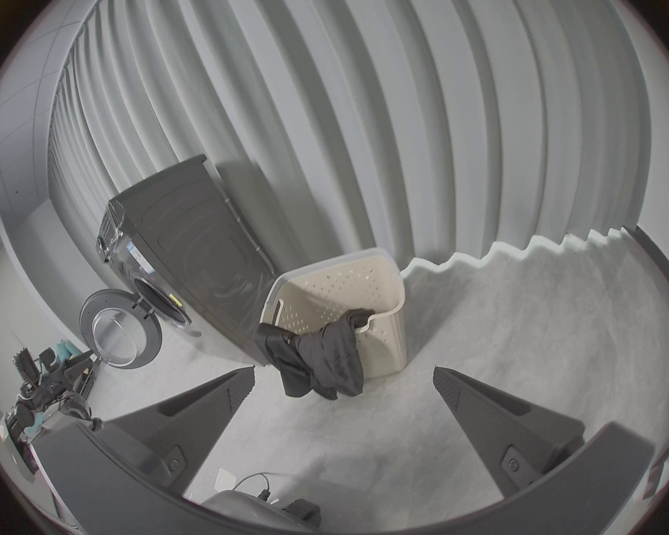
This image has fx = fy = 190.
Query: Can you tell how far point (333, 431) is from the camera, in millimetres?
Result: 501mm
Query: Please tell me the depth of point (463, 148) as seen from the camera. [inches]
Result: 21.8in
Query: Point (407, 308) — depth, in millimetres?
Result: 778mm
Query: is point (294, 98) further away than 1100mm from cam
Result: no
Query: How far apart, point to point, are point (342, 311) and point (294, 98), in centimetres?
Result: 79.3cm
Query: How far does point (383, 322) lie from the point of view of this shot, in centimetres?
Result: 40.0cm
